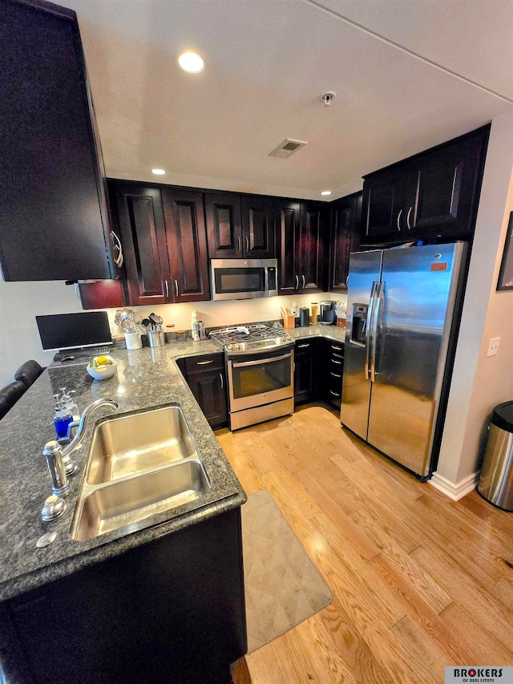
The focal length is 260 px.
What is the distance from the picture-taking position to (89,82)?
114 centimetres

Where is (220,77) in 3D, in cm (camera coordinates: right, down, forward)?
(-16, -115, 115)

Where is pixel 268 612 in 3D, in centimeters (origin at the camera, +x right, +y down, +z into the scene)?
(6, 135, 132)

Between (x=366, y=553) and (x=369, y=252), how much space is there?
2113 millimetres

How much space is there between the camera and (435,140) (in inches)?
68.7

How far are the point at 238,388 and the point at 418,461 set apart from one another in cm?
165

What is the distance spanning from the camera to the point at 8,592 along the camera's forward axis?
621 mm

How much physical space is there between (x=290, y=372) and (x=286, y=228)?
1.66 metres

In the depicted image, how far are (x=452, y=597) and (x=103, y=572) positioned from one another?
66.8 inches

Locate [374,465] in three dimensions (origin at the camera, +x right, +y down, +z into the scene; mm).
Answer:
(1022, 1067, 2283)

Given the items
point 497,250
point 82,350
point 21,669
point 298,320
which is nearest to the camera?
point 21,669

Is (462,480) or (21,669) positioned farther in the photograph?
(462,480)

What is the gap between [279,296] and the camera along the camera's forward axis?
10.9ft

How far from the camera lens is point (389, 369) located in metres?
2.17

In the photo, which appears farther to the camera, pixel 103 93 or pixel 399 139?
pixel 399 139

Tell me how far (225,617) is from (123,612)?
0.40m

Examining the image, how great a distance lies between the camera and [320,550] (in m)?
1.60

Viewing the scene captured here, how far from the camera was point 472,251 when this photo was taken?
1680 millimetres

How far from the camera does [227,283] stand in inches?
111

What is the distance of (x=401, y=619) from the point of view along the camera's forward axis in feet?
4.17

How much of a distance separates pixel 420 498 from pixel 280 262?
2549mm

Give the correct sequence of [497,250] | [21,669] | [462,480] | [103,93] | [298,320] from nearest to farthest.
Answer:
[21,669], [103,93], [497,250], [462,480], [298,320]

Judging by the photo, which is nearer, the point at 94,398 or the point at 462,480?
the point at 94,398
